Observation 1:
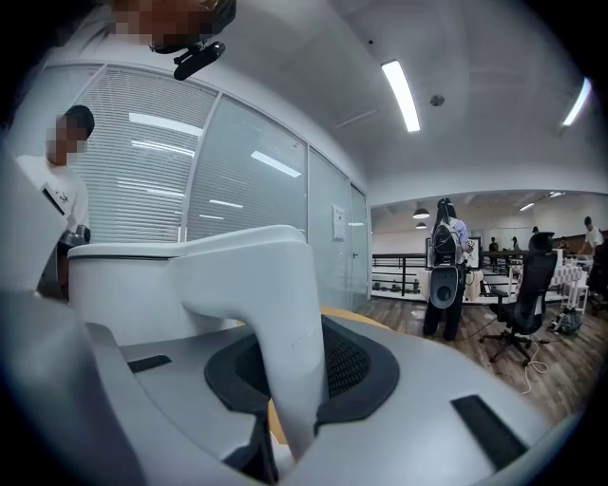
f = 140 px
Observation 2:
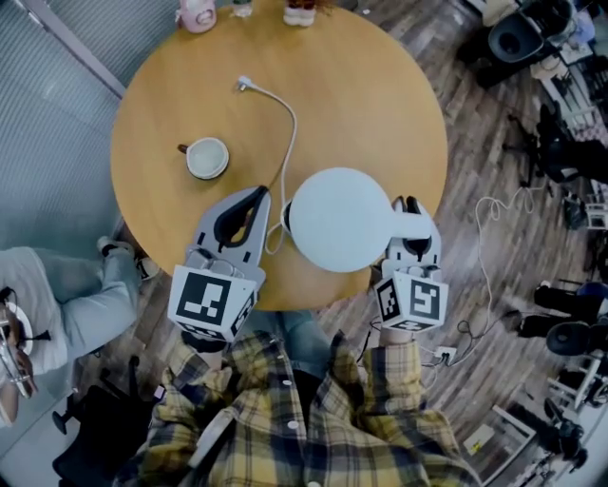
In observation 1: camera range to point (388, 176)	9.2 ft
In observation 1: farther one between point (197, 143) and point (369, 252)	point (369, 252)
